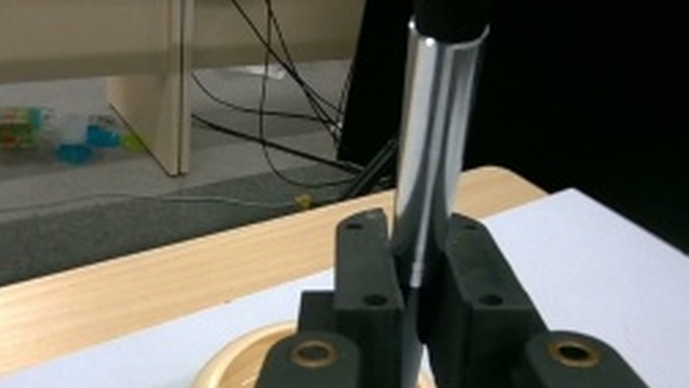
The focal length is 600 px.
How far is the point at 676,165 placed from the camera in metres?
0.984

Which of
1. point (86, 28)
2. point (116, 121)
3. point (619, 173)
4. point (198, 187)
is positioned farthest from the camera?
point (116, 121)

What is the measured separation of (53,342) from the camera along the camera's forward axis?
36.4cm

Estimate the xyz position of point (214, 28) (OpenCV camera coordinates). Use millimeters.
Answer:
(-338, -430, 1574)

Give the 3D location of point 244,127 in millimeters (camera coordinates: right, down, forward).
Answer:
(-345, -231, 2082)

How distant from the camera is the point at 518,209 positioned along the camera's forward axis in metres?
0.556

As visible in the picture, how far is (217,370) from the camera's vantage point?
217mm

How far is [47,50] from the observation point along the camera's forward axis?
1384 mm

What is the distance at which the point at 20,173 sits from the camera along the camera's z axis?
165.6 cm

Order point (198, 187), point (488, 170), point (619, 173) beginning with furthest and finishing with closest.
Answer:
1. point (198, 187)
2. point (619, 173)
3. point (488, 170)

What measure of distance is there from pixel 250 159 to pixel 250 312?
154.9 cm

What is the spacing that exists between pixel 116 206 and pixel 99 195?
0.068 metres

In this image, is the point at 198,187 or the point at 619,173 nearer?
the point at 619,173

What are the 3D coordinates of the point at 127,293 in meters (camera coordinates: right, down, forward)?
(-0.150, 0.069, 0.411)

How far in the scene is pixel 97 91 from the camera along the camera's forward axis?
2.147 meters

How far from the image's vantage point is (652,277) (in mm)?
490

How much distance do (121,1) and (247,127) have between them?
0.732 meters

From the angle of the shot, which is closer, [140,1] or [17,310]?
[17,310]

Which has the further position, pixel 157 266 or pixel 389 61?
pixel 389 61

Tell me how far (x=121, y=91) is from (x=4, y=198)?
0.547 metres

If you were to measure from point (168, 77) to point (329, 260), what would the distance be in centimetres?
127.6

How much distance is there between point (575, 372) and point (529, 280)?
1.376 ft

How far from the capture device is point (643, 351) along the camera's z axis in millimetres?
411
